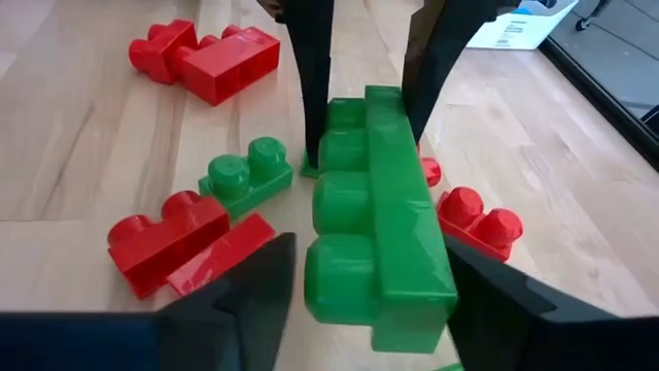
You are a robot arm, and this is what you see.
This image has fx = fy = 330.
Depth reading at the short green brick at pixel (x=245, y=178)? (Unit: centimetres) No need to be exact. 22 centimeters
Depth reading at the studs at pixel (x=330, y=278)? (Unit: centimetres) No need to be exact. 8 centimeters
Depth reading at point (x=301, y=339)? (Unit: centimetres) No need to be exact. 20 centimeters
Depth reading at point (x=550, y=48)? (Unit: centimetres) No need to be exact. 54 centimeters
